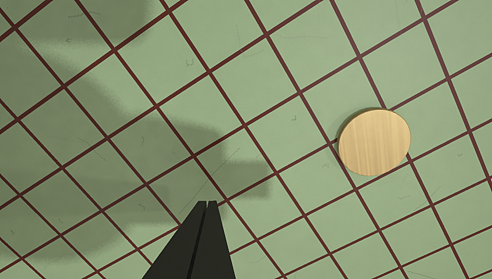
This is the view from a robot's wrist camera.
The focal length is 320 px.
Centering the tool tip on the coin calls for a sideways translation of 5.2 centimetres right.
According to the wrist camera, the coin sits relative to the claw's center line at 2.2 centimetres up.
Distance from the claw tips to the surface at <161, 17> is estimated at 6.0 centimetres.
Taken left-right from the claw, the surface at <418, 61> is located 6.2 centimetres right.
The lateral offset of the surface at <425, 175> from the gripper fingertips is 7.1 centimetres right.
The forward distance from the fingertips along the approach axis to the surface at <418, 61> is 0.5 centimetres.
